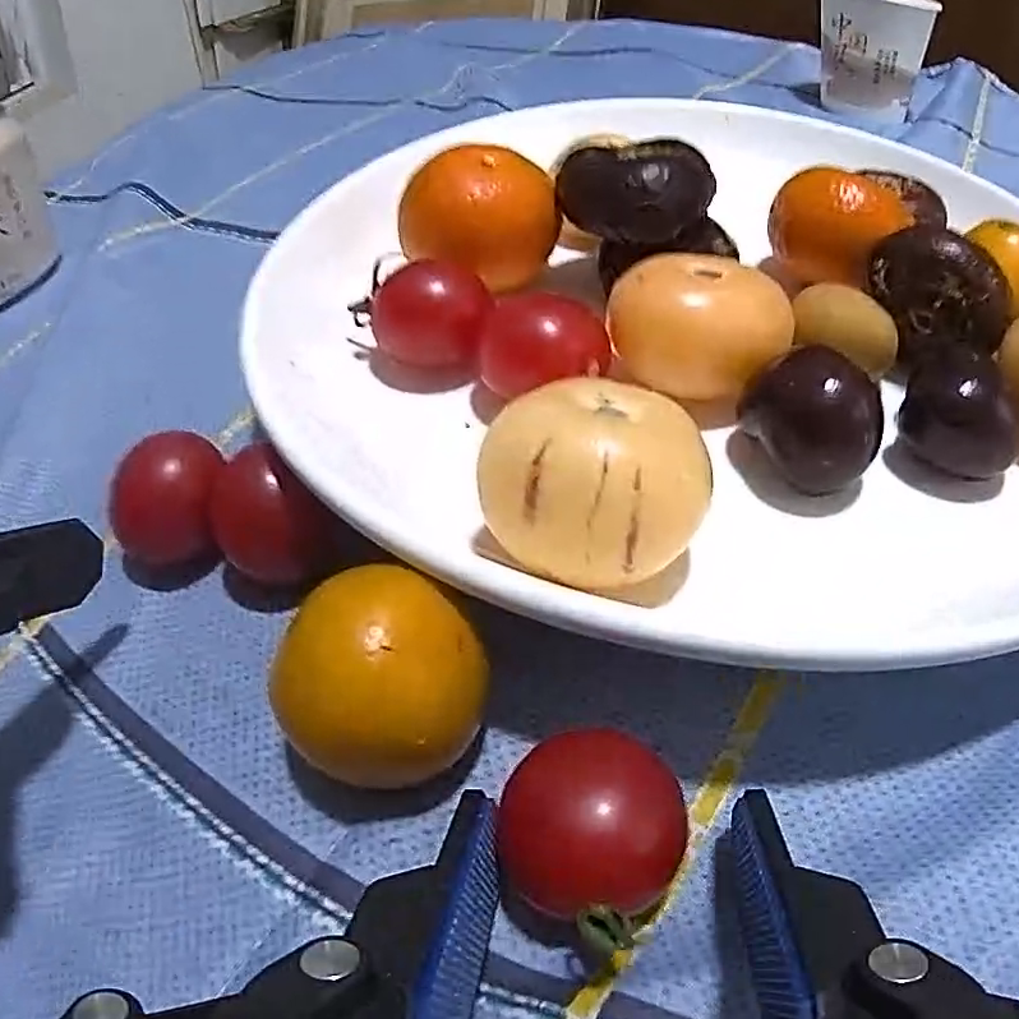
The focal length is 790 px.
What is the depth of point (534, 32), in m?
0.496
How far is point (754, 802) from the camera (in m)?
0.116
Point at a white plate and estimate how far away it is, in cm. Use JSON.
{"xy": [907, 577], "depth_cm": 15.8}
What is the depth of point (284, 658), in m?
0.121
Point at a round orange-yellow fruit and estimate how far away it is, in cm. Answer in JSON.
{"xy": [382, 674], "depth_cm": 11.4}
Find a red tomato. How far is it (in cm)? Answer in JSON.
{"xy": [162, 485], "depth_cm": 14.7}
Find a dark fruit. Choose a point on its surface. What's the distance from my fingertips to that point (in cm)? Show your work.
Where the fingertips would meet: pixel (624, 832), depth ~ 12.9 cm
Dark fruit: pixel (815, 410), depth ~ 15.5 cm
Forward = object depth - fingertip depth = 15.5 - 12.9 = 2.6 cm
Right of the fingertips ~ 4.0 cm
Down from the fingertips ~ -7.9 cm
Total distance = sqrt(forward**2 + right**2 + down**2) = sqrt(2.6**2 + 4.0**2 + (-7.9)**2) = 9.2 cm
